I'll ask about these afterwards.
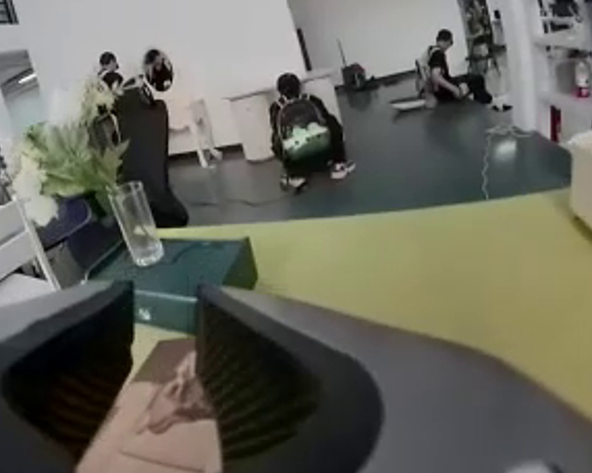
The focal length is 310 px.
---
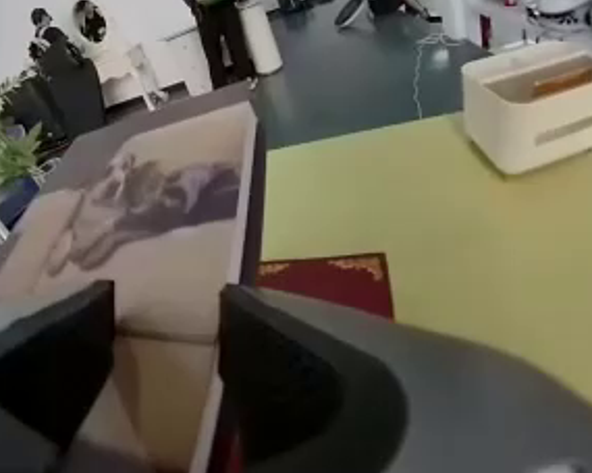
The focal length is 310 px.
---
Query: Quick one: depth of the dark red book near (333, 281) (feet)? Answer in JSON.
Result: {"value_ft": 1.2}
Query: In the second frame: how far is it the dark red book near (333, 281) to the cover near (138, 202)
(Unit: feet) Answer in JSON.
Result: {"value_ft": 0.9}
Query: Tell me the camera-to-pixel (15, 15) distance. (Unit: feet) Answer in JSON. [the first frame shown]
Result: {"value_ft": 8.4}
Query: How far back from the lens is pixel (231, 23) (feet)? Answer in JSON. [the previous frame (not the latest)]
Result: {"value_ft": 9.2}
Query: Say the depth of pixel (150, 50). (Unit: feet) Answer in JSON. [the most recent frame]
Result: {"value_ft": 9.2}
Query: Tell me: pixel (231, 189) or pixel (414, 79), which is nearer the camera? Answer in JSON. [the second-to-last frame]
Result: {"value": "pixel (231, 189)"}
